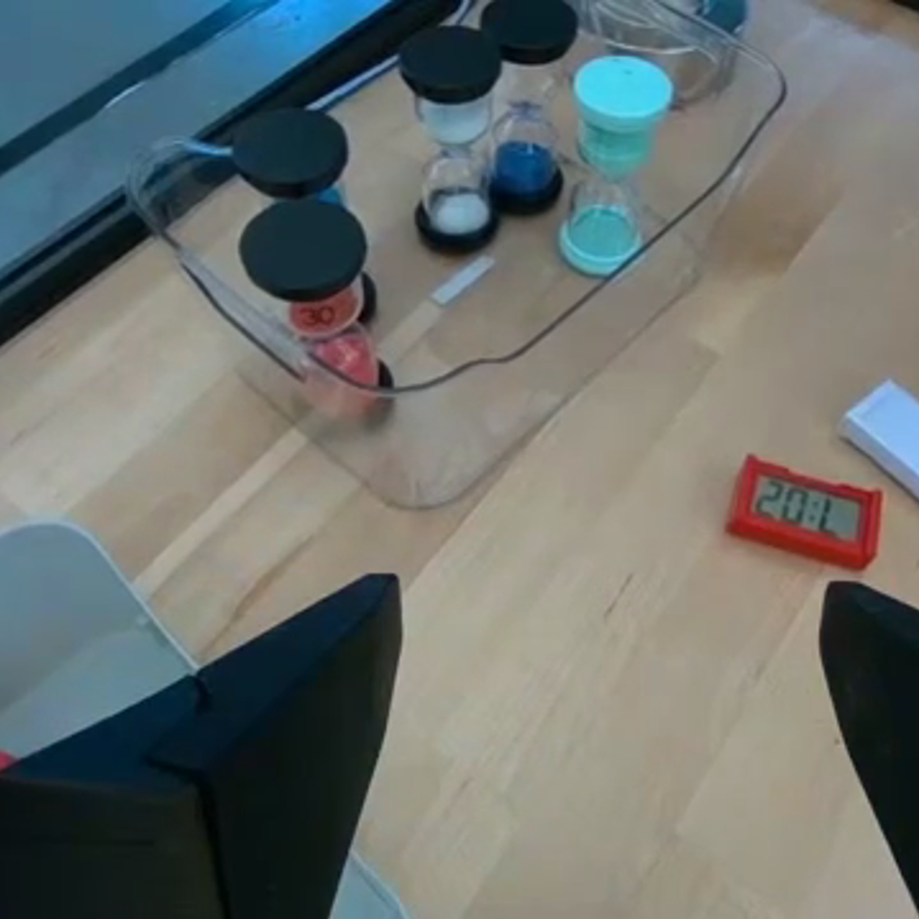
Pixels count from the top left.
How big is the sideways gap from the hand to the white block, and which way? (Unit: cm) Tell me briefly. -> Approximately 16.6 centimeters to the right.
How big is the sideways gap from the hand to the red clock, and which way? (Unit: cm) Tell me briefly. -> Approximately 11.0 centimeters to the right.
I need the approach-axis distance from the fingertips to the red clock. (Unit: cm) Tell me briefly. -> I'd say 24.0 centimeters.
